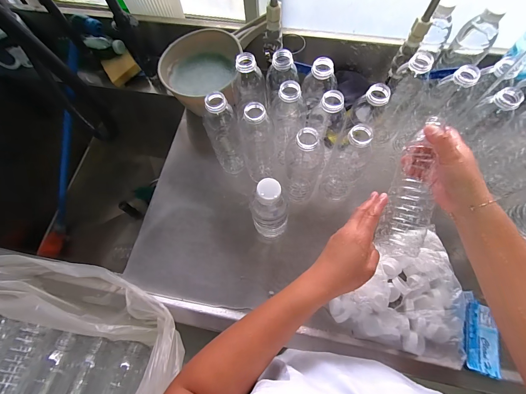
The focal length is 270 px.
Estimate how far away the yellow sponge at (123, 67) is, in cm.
69.2
